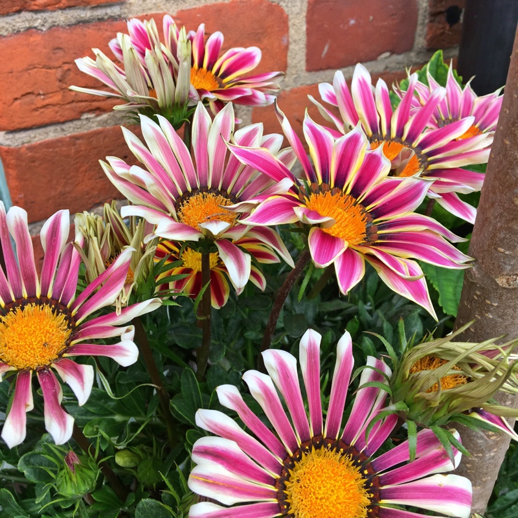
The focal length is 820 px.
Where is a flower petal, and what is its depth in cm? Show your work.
Pixel: (54, 408)
Edges: (44, 369), (63, 443)
Apparent size = sqrt((63 - 44)^2 + (443 - 369)^2) = 76 px
Real size: about 2.3 cm
Depth = focal length * real size / apparent size = 820 * 2.3 / 76 = 24.8 cm
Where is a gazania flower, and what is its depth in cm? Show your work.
Pixel: (354, 210)
Edges: (230, 146), (465, 267)
Apparent size = sqrt((465 - 230)^2 + (267 - 146)^2) = 264 px
Real size: about 9.0 cm
Depth = focal length * real size / apparent size = 820 * 9.0 / 264 = 28.0 cm
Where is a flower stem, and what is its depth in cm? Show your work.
Pixel: (155, 379)
Edges: (136, 316), (175, 445)
Apparent size = sqrt((175 - 136)^2 + (445 - 316)^2) = 135 px
Real size: about 4.9 cm
Depth = focal length * real size / apparent size = 820 * 4.9 / 135 = 29.8 cm
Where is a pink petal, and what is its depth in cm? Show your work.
Pixel: (339, 386)
Edges: (331, 437), (347, 332)
Apparent size = sqrt((347 - 331)^2 + (437 - 332)^2) = 106 px
Real size: about 3.7 cm
Depth = focal length * real size / apparent size = 820 * 3.7 / 106 = 28.6 cm
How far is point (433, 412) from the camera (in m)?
0.265
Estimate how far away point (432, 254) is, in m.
0.270
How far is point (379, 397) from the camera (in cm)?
28.1
